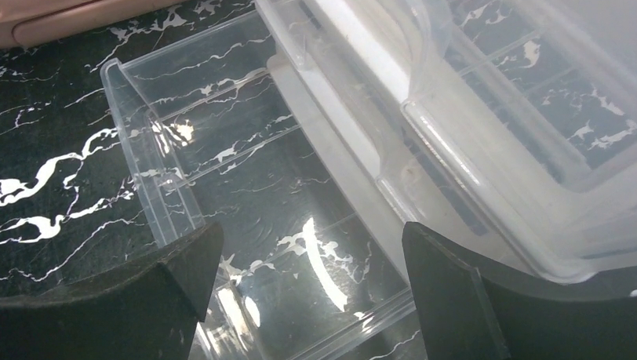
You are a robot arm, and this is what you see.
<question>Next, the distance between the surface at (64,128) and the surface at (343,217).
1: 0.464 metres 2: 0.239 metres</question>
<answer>2: 0.239 metres</answer>
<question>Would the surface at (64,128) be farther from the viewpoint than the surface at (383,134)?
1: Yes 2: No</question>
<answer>1: Yes</answer>
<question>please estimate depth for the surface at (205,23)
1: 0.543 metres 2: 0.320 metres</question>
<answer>2: 0.320 metres</answer>
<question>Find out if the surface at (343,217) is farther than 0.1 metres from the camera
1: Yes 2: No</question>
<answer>1: Yes</answer>
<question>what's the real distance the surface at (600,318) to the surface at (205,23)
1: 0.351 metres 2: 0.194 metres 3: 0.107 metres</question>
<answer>1: 0.351 metres</answer>
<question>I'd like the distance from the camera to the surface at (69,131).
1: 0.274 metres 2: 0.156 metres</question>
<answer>1: 0.274 metres</answer>
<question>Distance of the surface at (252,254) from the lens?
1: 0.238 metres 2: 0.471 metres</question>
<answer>1: 0.238 metres</answer>
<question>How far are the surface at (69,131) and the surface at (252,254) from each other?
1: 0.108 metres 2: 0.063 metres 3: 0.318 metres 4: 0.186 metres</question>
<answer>4: 0.186 metres</answer>
